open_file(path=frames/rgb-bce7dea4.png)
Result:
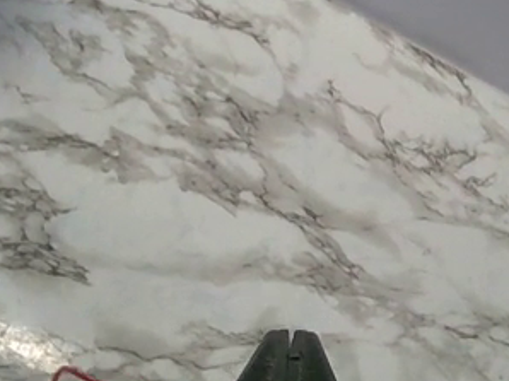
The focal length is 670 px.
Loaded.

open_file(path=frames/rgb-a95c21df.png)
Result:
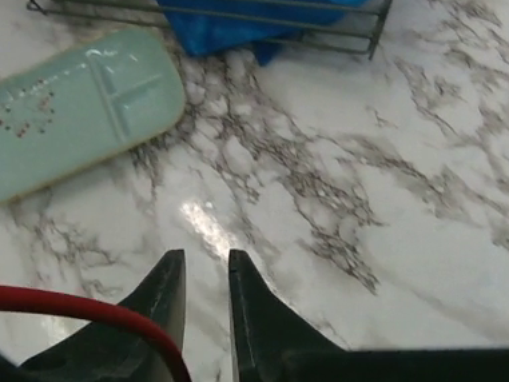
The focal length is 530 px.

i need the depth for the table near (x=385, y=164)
Around 45.0 cm
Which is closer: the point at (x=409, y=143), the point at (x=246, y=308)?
The point at (x=246, y=308)
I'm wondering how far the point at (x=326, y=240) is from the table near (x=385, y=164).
Around 8.4 cm
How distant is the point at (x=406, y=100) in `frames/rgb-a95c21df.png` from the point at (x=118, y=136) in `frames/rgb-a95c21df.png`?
Around 26.2 cm
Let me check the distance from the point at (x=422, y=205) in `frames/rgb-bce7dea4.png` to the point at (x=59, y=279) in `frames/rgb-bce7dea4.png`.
Around 29.8 cm
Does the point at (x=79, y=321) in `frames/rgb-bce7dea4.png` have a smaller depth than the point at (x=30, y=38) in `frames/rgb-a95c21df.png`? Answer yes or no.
Yes
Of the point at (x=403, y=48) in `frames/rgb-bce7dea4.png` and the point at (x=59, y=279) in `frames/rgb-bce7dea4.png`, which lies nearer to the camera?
The point at (x=59, y=279) in `frames/rgb-bce7dea4.png`
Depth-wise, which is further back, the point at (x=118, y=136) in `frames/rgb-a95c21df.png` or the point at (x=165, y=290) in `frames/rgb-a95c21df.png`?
The point at (x=118, y=136) in `frames/rgb-a95c21df.png`
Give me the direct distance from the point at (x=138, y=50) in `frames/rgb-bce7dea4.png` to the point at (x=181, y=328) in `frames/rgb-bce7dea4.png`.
Around 22.9 cm
